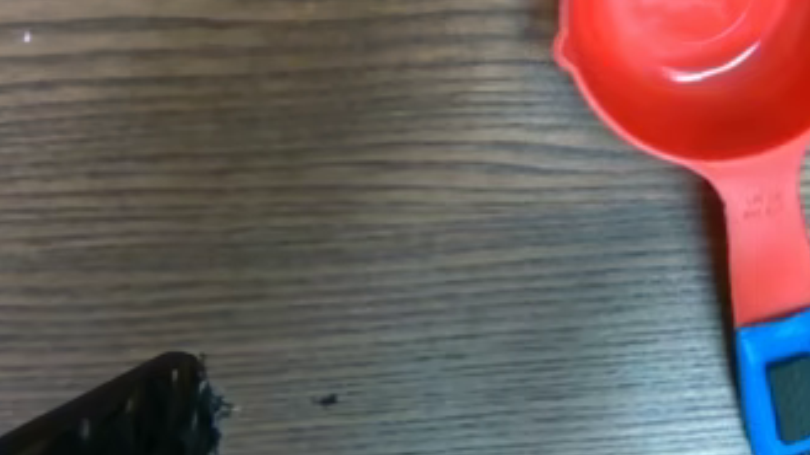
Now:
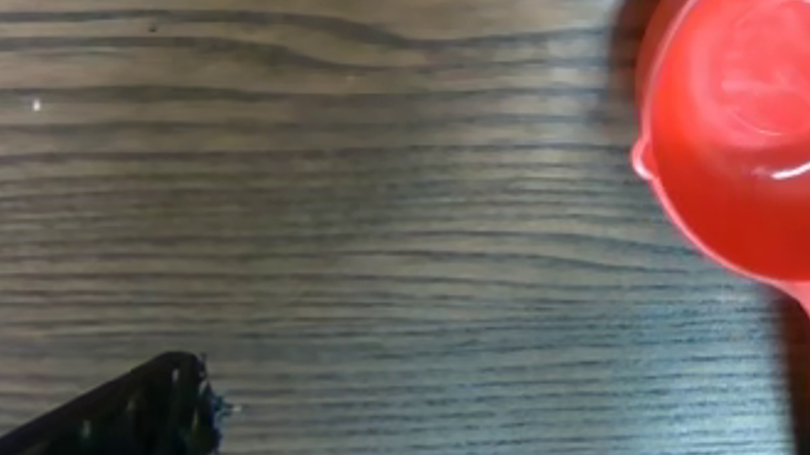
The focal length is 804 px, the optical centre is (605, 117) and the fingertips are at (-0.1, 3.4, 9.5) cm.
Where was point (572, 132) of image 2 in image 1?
[509, 48]
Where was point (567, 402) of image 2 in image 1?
[516, 297]
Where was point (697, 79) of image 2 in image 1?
out of view
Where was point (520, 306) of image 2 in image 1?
[469, 209]
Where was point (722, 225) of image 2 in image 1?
[640, 116]
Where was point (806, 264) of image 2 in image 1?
[714, 147]
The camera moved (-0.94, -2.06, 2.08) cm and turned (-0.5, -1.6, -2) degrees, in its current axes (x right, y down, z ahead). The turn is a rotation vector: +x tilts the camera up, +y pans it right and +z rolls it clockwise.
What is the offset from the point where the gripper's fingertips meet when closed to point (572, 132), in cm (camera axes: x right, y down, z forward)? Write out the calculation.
Same point in image 1: (509, 48)
Lens distortion: small
Without the rotation = (509, 48) rotated by (0.5, 1.6, 2) degrees = (534, 38)
Shift in y = 38 − 132 = -94 px
Pixels from centre = 38 − 117 = -79 px
Depth = (focal length × move down − pixels from centre × move ahead) ÷ shift = (804 × (-2.06) − (-79) × 2.08) ÷ (-94) = (-1656.24 − (-164.32)) ÷ (-94) = -1491.92 ÷ (-94) = 15.9 cm
Right of the camera = (x − centre x) × depth ÷ focal length = (572 − 605) × 15.9 ÷ 804 = -0.7 cm
Down from the camera = (y − centre y) × depth ÷ focal length = (132 − 117) × 15.9 ÷ 804 = 0.3 cm
From the fingertips = (right, down, depth) − fingertips = (-0.7, 0.3, 15.9) − (-0.1, 3.4, 9.5) = (-0.6, -3.1, 6.4) cm
Between the fingers? no
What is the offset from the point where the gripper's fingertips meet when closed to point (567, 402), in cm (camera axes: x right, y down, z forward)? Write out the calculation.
Same point in image 1: (516, 297)
Lens distortion: small
Without the rotation = (516, 297) rotated by (0.5, 1.6, 2) degrees = (533, 286)
Shift in y = 286 − 402 = -116 px
Pixels from centre = 286 − 117 = 169 px
Depth = (focal length × move down − pixels from centre × move ahead) ÷ shift = (804 × (-2.06) − 169 × 2.08) ÷ (-116) = (-1656.24 − 351.52) ÷ (-116) = -2007.76 ÷ (-116) = 17.3 cm
Right of the camera = (x − centre x) × depth ÷ focal length = (567 − 605) × 17.3 ÷ 804 = -0.8 cm
Down from the camera = (y − centre y) × depth ÷ focal length = (402 − 117) × 17.3 ÷ 804 = 6.1 cm
From the fingertips = (right, down, depth) − fingertips = (-0.8, 6.1, 17.3) − (-0.1, 3.4, 9.5) = (-0.7, 2.7, 7.8) cm
Between the fingers? no
